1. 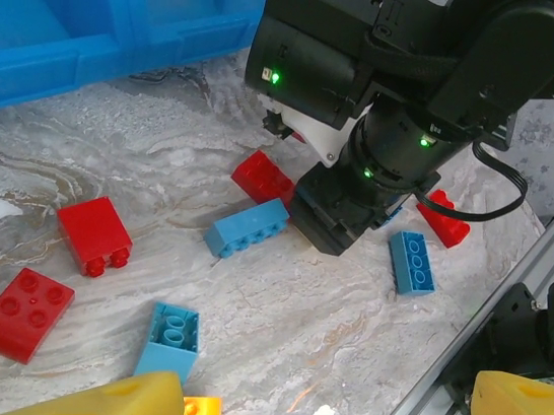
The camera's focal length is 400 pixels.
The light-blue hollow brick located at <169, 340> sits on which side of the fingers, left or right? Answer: left
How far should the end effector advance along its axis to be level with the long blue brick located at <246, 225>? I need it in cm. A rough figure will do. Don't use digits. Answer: twenty-two centimetres
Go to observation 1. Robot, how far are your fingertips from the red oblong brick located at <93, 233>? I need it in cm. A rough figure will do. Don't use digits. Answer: twenty-two centimetres
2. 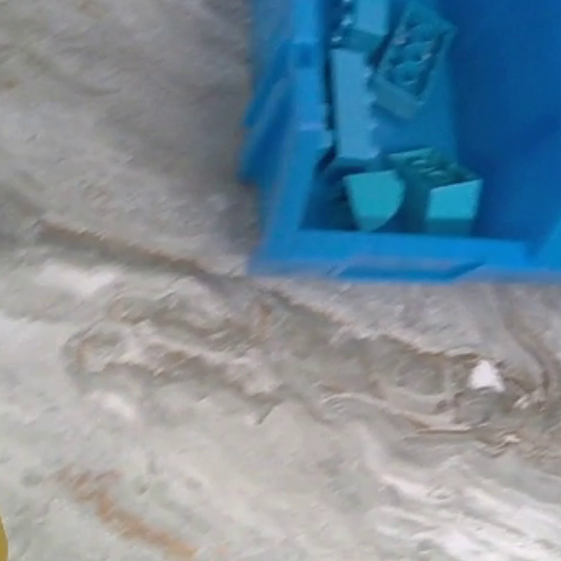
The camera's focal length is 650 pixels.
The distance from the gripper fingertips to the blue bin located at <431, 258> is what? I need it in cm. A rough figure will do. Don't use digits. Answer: twenty-three centimetres
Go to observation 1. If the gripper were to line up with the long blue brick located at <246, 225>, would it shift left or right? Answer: left
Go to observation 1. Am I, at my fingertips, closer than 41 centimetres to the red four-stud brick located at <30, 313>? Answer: yes
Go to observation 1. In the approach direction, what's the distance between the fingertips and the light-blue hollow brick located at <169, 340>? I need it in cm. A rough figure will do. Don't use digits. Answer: thirteen centimetres
